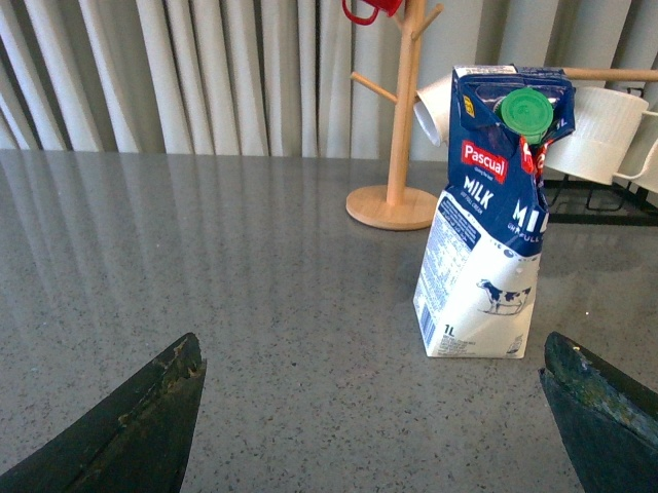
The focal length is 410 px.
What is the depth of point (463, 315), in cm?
27.7
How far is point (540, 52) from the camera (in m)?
0.63
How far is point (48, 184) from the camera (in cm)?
59.5
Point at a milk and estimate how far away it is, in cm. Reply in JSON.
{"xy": [494, 216], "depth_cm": 25.0}
